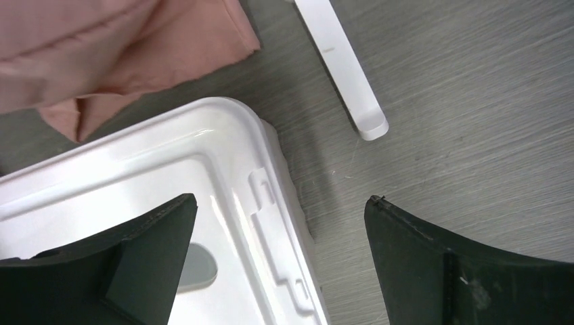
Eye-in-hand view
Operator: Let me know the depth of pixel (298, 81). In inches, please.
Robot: 12.5
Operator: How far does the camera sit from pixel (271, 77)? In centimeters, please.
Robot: 32.3
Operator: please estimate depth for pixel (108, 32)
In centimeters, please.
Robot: 19.7
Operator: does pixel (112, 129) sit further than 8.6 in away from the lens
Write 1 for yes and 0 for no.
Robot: 1
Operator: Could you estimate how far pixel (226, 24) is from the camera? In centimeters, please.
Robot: 29.0
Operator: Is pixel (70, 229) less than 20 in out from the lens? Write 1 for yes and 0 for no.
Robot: 1
